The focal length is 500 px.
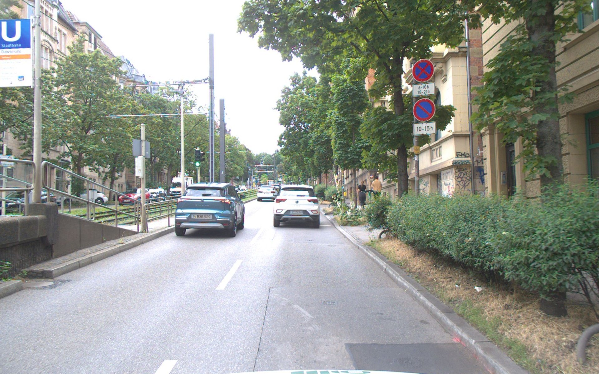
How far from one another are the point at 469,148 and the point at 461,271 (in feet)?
34.6

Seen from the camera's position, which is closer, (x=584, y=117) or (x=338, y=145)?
(x=584, y=117)

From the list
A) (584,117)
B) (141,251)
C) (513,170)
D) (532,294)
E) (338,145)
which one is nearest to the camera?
(532,294)

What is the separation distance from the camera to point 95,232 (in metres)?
11.0

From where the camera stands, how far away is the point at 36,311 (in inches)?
240

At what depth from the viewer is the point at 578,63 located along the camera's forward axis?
31.7 feet

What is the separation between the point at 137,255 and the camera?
433 inches

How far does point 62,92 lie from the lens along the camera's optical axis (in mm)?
43697

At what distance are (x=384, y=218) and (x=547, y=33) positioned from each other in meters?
7.29

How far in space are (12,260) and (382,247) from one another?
699cm

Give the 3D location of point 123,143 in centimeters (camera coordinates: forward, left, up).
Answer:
(4276, 1538, 325)

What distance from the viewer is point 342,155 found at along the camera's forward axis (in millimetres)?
20365

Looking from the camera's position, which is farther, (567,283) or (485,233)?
(485,233)

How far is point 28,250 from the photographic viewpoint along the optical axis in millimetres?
8253

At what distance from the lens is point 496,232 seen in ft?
16.1

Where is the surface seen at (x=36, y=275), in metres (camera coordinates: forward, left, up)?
(7.65, 4.07, -1.32)

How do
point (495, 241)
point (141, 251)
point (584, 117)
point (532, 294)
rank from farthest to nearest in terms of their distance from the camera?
1. point (141, 251)
2. point (584, 117)
3. point (532, 294)
4. point (495, 241)

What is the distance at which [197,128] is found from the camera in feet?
229

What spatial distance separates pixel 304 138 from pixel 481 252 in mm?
38936

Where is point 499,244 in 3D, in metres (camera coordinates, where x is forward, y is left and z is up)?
(4.97, -1.93, -0.57)

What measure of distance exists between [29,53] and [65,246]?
3378 millimetres

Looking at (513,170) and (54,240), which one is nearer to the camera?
(54,240)

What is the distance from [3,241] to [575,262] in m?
7.39
